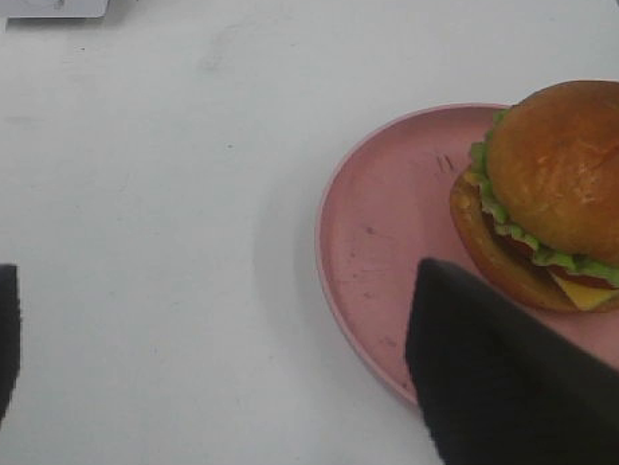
Fingertips to the round pink plate at <388, 230>, what's the distance?
=> 29.8 cm
Would you say the burger at <569, 190> is less than 10 cm from the gripper's fingertips?
=> no
